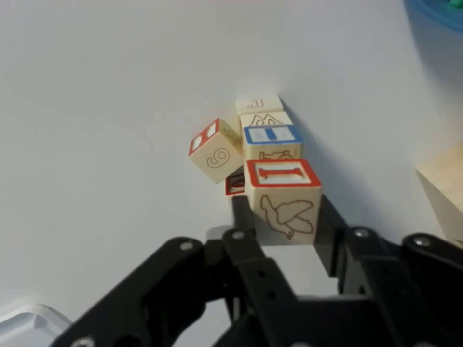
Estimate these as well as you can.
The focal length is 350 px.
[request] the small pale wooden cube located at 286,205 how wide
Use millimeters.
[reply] roughly 31 mm
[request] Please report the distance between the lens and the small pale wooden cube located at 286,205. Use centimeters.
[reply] Around 15.4 cm.
